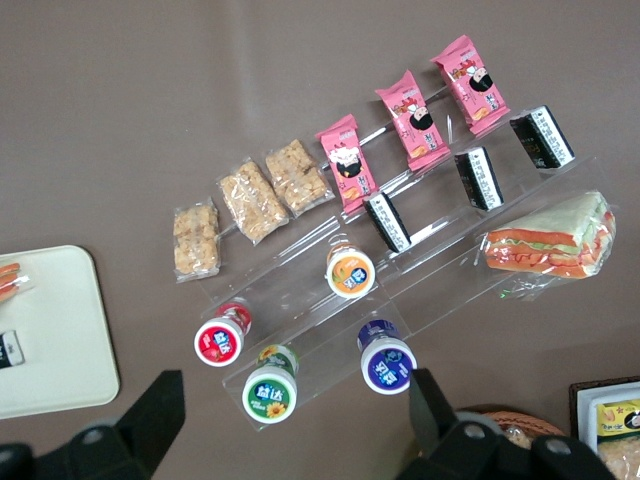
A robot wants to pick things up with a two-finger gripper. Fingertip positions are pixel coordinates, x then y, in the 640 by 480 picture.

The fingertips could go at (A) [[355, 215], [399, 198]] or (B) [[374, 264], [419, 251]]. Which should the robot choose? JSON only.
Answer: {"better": "A", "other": "slips"}

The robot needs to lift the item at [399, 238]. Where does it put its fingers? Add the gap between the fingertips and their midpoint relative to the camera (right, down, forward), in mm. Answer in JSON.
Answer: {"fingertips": [[367, 230], [402, 210]], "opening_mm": 51, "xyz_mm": [76, -25, 486]}

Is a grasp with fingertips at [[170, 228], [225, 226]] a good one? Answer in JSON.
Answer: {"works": true}

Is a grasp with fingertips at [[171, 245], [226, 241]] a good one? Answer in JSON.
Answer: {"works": true}

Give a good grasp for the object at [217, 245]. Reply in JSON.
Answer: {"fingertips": [[171, 245], [225, 236]]}

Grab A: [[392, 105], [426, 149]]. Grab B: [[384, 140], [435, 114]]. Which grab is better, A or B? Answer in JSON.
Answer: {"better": "B", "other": "too_narrow"}

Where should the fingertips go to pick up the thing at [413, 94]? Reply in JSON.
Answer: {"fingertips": [[385, 135], [435, 120]]}

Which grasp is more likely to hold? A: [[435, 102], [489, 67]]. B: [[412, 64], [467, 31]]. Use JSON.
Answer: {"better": "A", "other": "slips"}

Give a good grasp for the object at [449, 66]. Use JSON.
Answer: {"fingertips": [[439, 104], [492, 74]]}

